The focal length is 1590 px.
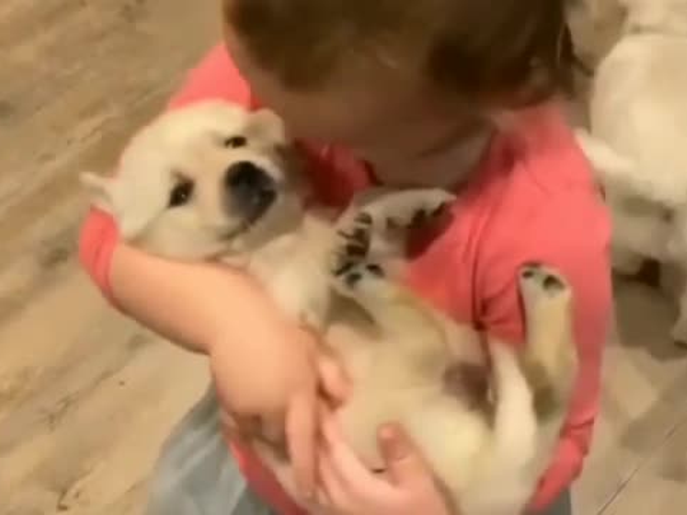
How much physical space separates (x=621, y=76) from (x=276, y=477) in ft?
2.76

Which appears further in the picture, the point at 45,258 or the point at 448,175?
the point at 45,258

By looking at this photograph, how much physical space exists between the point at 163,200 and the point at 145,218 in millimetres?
15

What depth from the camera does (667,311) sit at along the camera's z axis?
1.71m

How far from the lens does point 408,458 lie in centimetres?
85

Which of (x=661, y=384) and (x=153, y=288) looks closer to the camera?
(x=153, y=288)

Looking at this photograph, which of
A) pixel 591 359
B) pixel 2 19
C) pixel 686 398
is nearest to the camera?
pixel 591 359

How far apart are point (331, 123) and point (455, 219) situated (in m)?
0.10

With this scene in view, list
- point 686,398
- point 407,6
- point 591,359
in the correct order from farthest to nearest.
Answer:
point 686,398, point 591,359, point 407,6

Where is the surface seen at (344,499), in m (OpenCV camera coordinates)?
(0.00, 0.13, 0.84)

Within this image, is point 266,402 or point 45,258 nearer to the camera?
point 266,402

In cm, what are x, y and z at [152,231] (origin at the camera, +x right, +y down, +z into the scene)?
(-11, -2, 95)

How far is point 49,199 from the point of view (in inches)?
71.9

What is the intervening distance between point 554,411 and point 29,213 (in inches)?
43.1

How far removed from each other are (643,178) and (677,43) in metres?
0.20

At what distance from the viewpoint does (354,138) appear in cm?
81

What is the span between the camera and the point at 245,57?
0.80 m

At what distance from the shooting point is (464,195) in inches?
34.1

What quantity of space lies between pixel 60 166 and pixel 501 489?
44.9 inches

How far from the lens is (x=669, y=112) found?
1589 millimetres

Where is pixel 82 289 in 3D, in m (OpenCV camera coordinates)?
(-0.29, 0.04, 1.74)

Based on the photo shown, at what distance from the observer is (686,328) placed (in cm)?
166

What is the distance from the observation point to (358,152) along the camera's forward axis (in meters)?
0.85
